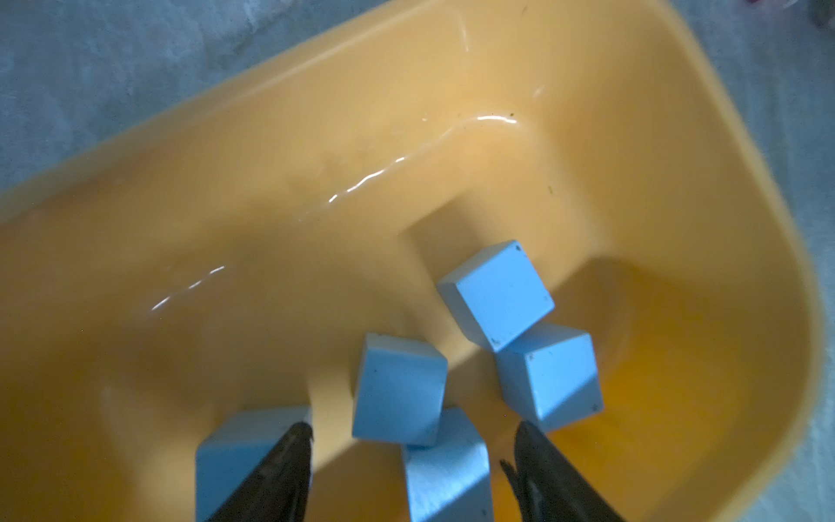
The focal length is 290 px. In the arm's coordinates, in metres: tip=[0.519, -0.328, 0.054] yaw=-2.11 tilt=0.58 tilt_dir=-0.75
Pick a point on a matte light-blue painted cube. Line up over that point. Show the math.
Matte light-blue painted cube: pixel (401, 381)
Going straight down, the gripper lands at: (408, 418)
Gap right in the picture ≈ -0.003 m
Gap up in the picture ≈ 0.012 m
Picture right, in the arm's axes = (cos(yaw), sin(yaw)) = (cos(-2.11), sin(-2.11)) = (-0.513, -0.858)
Picture up, in the arm's axes = (-sin(yaw), cos(yaw)) = (0.858, -0.513)
Move = gap right · picture right + gap up · picture up = -0.003 · (-0.513, -0.858) + 0.012 · (0.858, -0.513) = (0.012, -0.004) m
New position = tip + move = (0.519, -0.328) + (0.012, -0.004) = (0.531, -0.332) m
Length of the move = √(0.012² + (-0.004)²) = 0.013 m
Lined up to begin with (within 0.02 m)? 0.013 < 0.02, so yes
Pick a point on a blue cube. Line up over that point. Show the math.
Blue cube: pixel (233, 450)
Going straight down, the gripper lands at: (408, 418)
Gap right in the picture ≈ -0.059 m
Gap up in the picture ≈ -0.007 m
Picture right, in the arm's axes = (cos(yaw), sin(yaw)) = (cos(-2.11), sin(-2.11)) = (-0.513, -0.858)
Picture up, in the arm's axes = (-sin(yaw), cos(yaw)) = (0.858, -0.513)
Move = gap right · picture right + gap up · picture up = -0.059 · (-0.513, -0.858) + (-0.007) · (0.858, -0.513) = (0.024, 0.054) m
New position = tip + move = (0.519, -0.328) + (0.024, 0.054) = (0.543, -0.274) m
Length of the move = √(0.024² + 0.054²) = 0.059 m
Lined up to begin with (within 0.02 m)? 0.059 ≥ 0.02, so no
